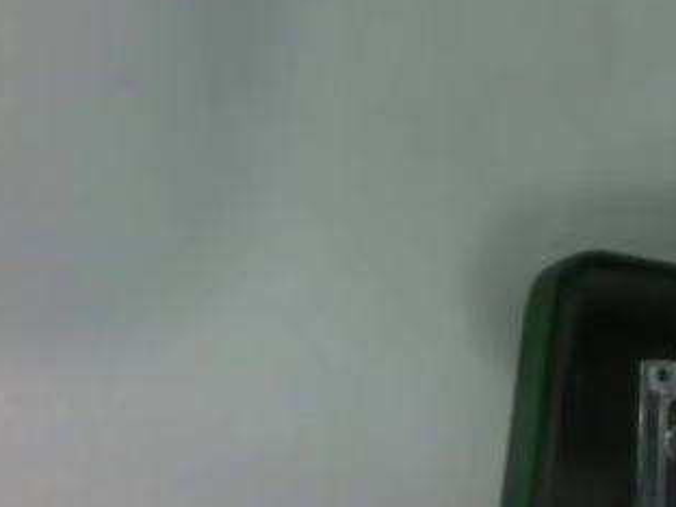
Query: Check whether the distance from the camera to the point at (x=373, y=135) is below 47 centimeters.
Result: yes
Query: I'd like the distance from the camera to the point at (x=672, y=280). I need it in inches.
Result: 8.4 inches
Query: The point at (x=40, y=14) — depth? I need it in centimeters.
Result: 20.9 centimeters
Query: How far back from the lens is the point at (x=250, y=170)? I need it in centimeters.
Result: 21.2 centimeters
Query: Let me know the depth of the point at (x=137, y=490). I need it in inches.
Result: 8.0 inches
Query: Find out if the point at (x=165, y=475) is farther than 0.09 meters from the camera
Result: yes
